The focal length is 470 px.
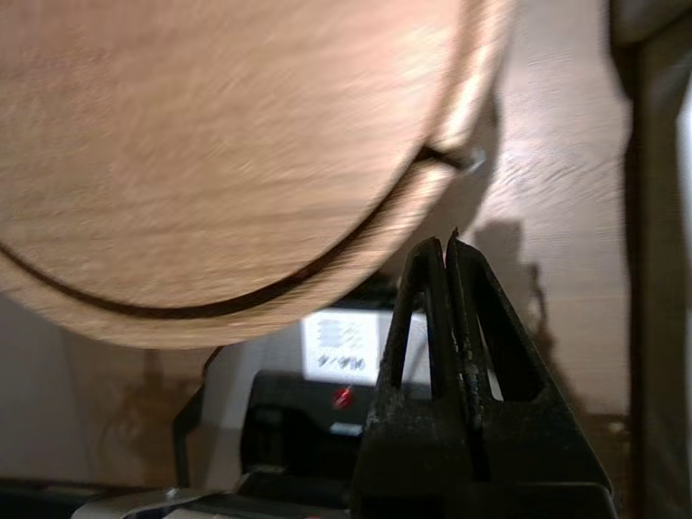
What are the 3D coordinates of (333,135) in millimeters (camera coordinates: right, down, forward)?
(-5, -60, 226)

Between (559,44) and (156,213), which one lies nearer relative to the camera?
(156,213)

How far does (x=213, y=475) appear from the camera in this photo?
0.635 m

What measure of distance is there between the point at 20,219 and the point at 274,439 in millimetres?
485

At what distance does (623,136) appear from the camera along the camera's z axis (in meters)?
0.628

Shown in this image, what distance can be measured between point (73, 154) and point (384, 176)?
0.190 metres

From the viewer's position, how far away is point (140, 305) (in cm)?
29.5

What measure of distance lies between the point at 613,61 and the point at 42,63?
692 millimetres

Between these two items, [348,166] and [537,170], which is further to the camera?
[537,170]

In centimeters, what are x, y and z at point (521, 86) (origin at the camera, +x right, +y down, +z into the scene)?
(27.9, -27.4, 70.1)

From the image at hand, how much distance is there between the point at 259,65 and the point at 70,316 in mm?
205

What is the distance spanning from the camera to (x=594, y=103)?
64.7cm

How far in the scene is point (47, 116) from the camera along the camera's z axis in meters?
0.285

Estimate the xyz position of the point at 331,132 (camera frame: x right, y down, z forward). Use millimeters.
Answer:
(-6, -62, 226)

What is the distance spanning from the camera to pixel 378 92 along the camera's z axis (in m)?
0.214

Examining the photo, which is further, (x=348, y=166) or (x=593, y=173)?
(x=593, y=173)

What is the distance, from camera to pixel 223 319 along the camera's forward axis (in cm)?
27.1

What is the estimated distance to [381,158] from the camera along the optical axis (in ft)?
0.717

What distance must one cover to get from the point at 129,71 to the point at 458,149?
18.4 cm

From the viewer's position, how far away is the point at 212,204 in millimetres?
259

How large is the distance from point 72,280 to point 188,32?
0.556 feet
